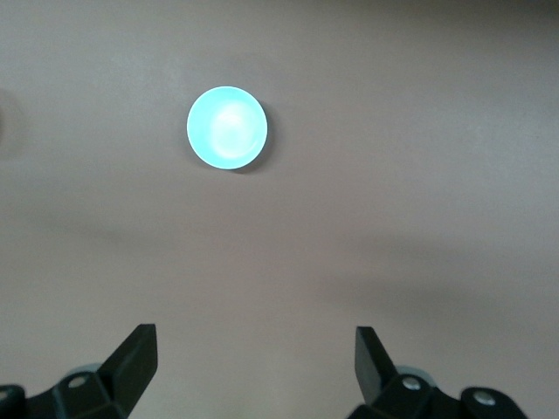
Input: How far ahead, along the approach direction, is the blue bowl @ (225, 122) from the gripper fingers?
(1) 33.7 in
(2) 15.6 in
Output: 2
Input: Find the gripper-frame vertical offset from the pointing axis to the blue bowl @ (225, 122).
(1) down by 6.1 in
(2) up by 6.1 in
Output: 2
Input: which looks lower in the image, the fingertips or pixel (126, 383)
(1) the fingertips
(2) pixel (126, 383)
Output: 2
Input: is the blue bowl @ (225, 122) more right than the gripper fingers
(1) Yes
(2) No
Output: 2
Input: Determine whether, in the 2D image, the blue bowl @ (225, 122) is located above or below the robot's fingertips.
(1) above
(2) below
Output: 1
